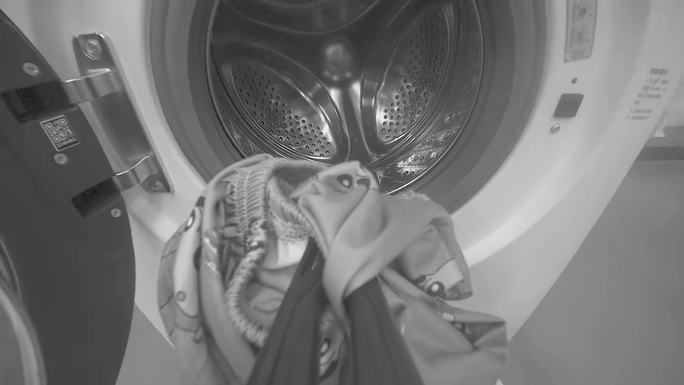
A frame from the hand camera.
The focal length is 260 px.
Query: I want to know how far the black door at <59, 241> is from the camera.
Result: 16.6 cm
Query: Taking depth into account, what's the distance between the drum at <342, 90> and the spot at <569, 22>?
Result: 39.1 cm
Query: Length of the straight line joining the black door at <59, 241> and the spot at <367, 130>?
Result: 52.5 cm
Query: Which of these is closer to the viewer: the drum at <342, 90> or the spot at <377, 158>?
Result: The drum at <342, 90>
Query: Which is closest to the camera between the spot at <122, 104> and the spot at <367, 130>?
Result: The spot at <122, 104>
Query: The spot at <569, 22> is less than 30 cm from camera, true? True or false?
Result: True
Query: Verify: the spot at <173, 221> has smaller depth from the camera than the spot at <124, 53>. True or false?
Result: False
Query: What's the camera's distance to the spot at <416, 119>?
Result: 59.5 cm
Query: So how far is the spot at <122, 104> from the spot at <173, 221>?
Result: 12.6 cm
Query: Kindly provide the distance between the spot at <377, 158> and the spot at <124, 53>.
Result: 51.2 cm
